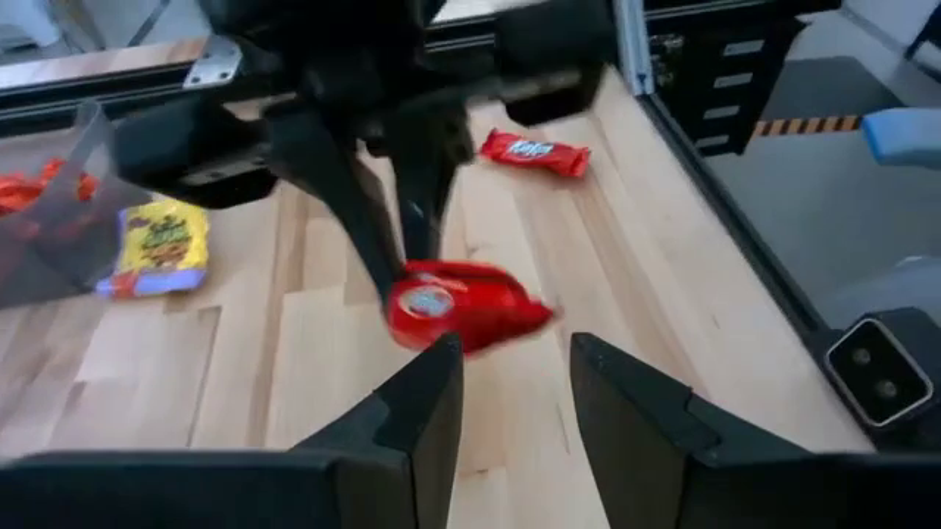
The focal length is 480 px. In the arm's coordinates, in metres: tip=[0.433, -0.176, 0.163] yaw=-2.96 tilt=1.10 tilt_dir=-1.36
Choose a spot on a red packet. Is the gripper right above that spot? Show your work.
Red packet: pixel (507, 147)
Going straight down, the gripper lands: below the picture
Offset right in the picture ≈ 0.009 m
Offset up in the picture ≈ 0.280 m
Picture right, in the arm's axes = (cos(yaw), sin(yaw)) = (cos(-2.96), sin(-2.96)) = (-0.984, -0.181)
Picture up, in the arm's axes = (-sin(yaw), cos(yaw)) = (0.181, -0.984)
Move = offset right * picture right + offset up * picture up = 0.009 * (-0.984, -0.181) + 0.280 * (0.181, -0.984) = (0.042, -0.277) m
Goal = tip + move = (0.433, -0.176) + (0.042, -0.277) = (0.475, -0.453) m
Distance to move = sqrt(0.042^2 + (-0.277)^2) = 0.280 m
Lined up (within 0.02 m)? 0.280 >= 0.02, so no
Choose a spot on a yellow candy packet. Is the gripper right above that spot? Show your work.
Yellow candy packet: pixel (165, 225)
Going straight down, the gripper lands: below the picture
Offset right in the picture ≈ -0.253 m
Offset up in the picture ≈ 0.205 m
Picture right, in the arm's axes = (cos(yaw), sin(yaw)) = (cos(-2.96), sin(-2.96)) = (-0.984, -0.181)
Picture up, in the arm's axes = (-sin(yaw), cos(yaw)) = (0.181, -0.984)
Move = offset right * picture right + offset up * picture up = -0.253 * (-0.984, -0.181) + 0.205 * (0.181, -0.984) = (0.286, -0.156) m
Goal = tip + move = (0.433, -0.176) + (0.286, -0.156) = (0.719, -0.332) m
Distance to move = sqrt(0.286^2 + (-0.156)^2) = 0.326 m
Lined up (within 0.02 m)? 0.326 >= 0.02, so no
